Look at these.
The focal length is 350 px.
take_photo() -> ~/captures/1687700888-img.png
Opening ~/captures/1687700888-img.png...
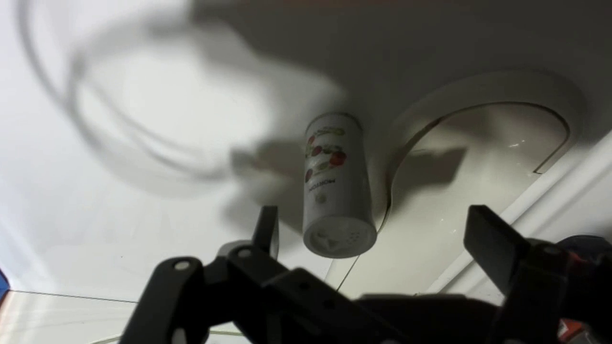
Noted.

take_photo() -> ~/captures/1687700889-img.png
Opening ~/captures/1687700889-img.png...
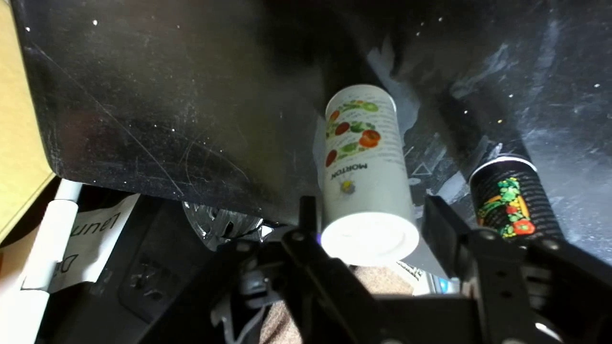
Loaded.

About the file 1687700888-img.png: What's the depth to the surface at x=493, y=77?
0.215 m.
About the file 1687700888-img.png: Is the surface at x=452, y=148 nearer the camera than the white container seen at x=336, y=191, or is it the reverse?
The white container seen at x=336, y=191.
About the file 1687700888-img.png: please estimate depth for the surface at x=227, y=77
0.218 m.
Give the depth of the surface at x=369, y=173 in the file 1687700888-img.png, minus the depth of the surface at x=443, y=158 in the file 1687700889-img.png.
0.045 m.
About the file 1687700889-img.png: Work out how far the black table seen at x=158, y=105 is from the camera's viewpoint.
0.206 m.
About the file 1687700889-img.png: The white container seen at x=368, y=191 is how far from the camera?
0.148 m.
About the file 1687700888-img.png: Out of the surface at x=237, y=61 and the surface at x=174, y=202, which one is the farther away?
The surface at x=174, y=202.
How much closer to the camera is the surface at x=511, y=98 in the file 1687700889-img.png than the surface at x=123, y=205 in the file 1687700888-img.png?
0.114 m.
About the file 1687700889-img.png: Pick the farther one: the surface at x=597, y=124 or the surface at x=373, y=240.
The surface at x=597, y=124.
